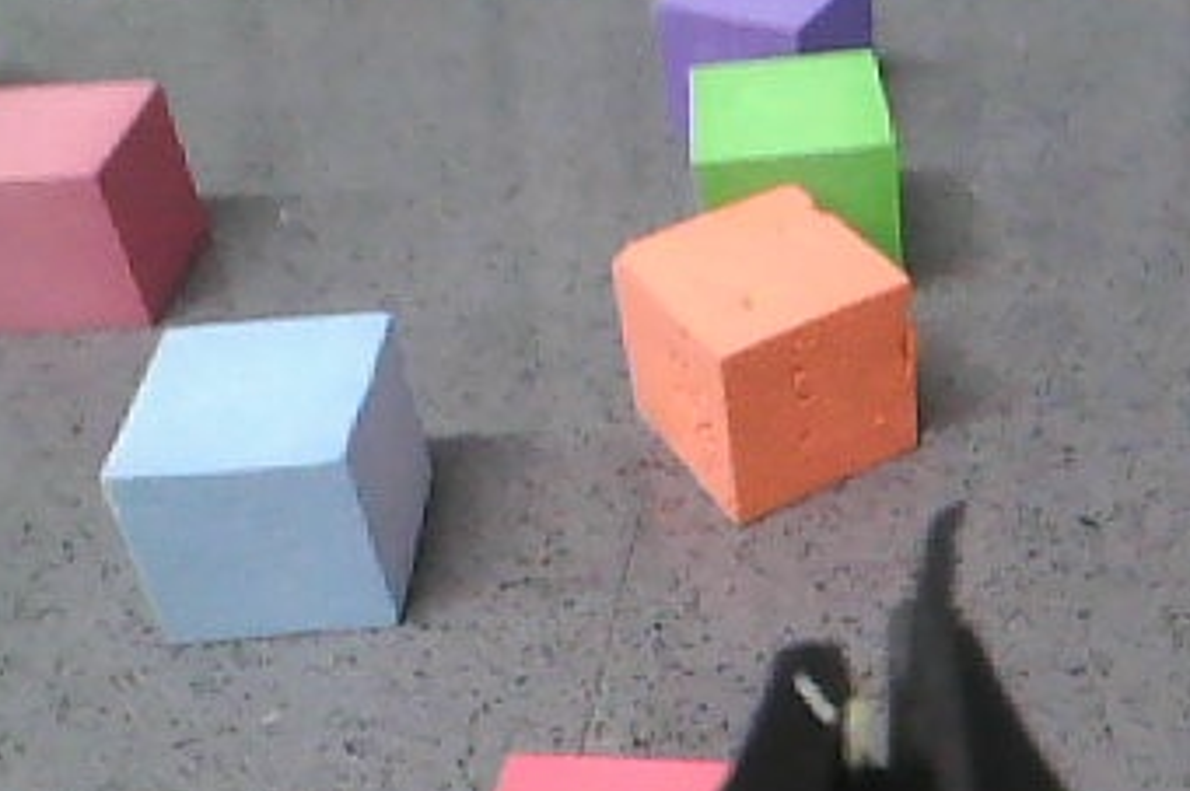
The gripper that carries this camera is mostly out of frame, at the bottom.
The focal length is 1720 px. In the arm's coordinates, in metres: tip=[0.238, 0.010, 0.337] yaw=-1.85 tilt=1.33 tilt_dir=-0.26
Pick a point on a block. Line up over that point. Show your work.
Block: pixel (267, 477)
Where the gripper would land: below the picture
Gap right in the picture ≈ -0.162 m
Gap up in the picture ≈ 0.242 m
Picture right, in the arm's axes = (cos(yaw), sin(yaw)) = (cos(-1.85), sin(-1.85)) = (-0.276, -0.961)
Picture up, in the arm's axes = (-sin(yaw), cos(yaw)) = (0.961, -0.276)
Move = gap right · picture right + gap up · picture up = -0.162 · (-0.276, -0.961) + 0.242 · (0.961, -0.276) = (0.277, 0.089) m
Goal = tip + move = (0.238, 0.010) + (0.277, 0.089) = (0.515, 0.099) m
Distance to move = √(0.277² + 0.089²) = 0.291 m
Lined up before moving (within 0.02 m)? 0.291 ≥ 0.02, so no
